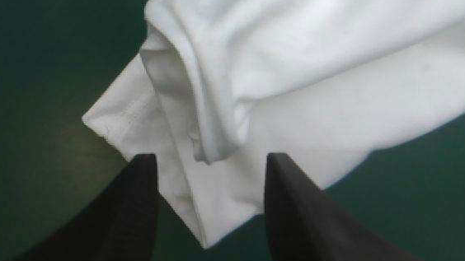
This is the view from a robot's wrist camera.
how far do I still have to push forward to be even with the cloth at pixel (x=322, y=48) 7.3 centimetres
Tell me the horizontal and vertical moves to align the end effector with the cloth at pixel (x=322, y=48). right 4.9 centimetres, up 1.9 centimetres
